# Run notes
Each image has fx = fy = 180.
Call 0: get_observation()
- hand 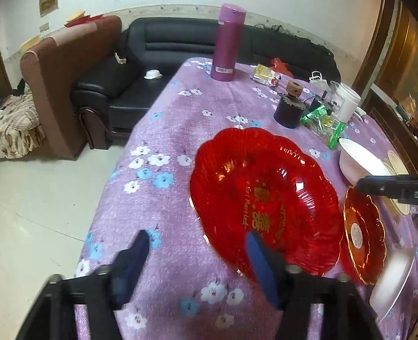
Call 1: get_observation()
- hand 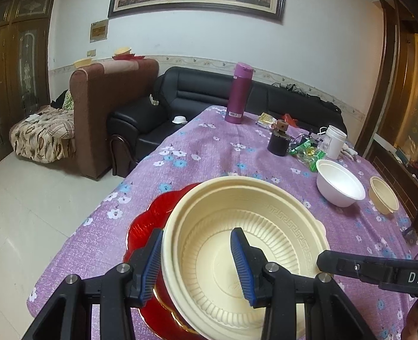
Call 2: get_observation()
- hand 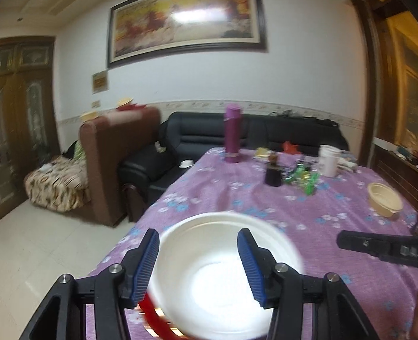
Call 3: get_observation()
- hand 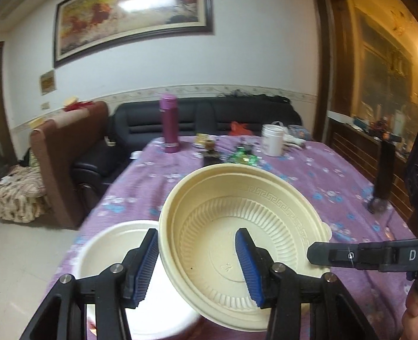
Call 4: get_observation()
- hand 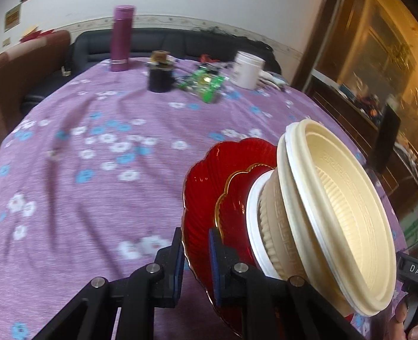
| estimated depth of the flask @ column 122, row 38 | 15.0 inches |
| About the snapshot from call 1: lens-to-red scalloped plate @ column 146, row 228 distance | 6.6 inches |
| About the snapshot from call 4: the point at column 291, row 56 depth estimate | 59.6 inches |
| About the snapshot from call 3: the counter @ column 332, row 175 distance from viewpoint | 21.1 inches |
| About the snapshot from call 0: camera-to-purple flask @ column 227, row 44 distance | 14.9 inches |
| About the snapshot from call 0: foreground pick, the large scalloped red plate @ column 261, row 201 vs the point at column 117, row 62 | the large scalloped red plate @ column 261, row 201 |
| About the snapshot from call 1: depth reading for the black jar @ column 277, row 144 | 18.6 inches |
